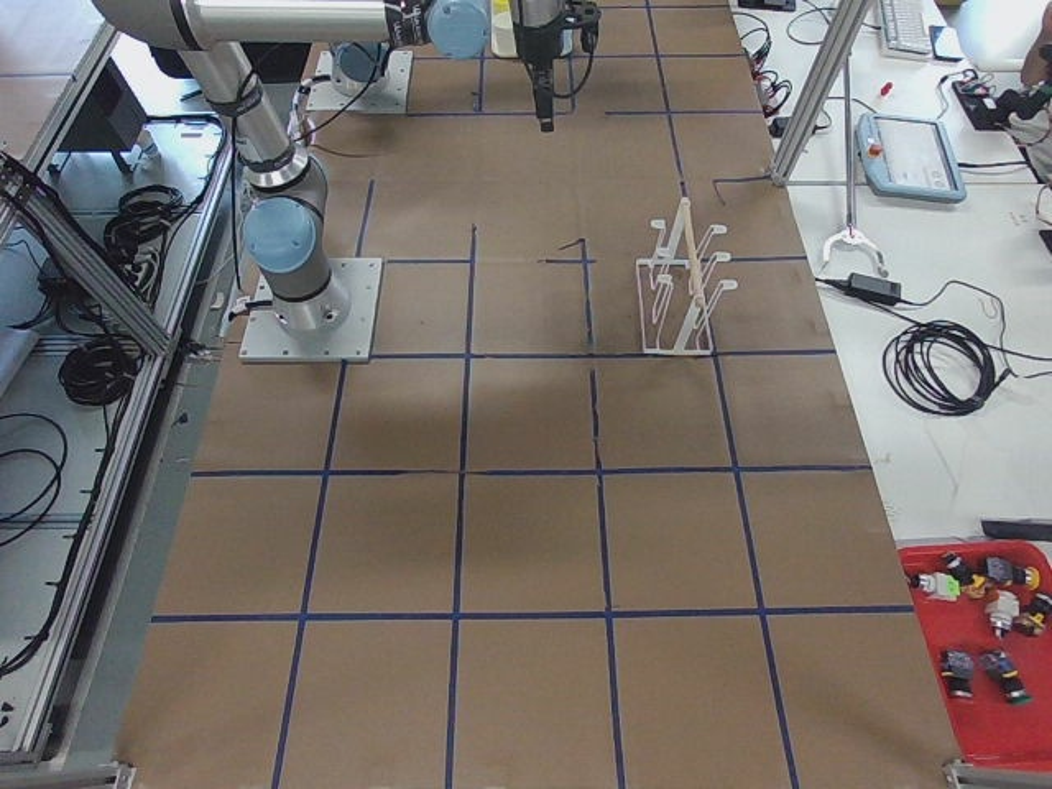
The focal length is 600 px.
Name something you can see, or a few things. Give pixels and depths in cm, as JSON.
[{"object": "red parts tray", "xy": [996, 691], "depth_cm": 94.2}, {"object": "black power adapter", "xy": [860, 285], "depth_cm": 133.5}, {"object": "green handled reacher grabber", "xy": [850, 234], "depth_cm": 140.1}, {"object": "aluminium frame post", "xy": [842, 38], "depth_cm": 110.0}, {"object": "blue teach pendant", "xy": [898, 156], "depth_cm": 152.4}, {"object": "white keyboard", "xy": [908, 36], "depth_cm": 176.1}]
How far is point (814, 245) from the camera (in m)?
1.409
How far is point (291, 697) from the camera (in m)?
0.891
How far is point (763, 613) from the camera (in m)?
0.944
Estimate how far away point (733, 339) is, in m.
1.194
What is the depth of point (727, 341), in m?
1.192
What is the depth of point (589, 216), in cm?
136.4
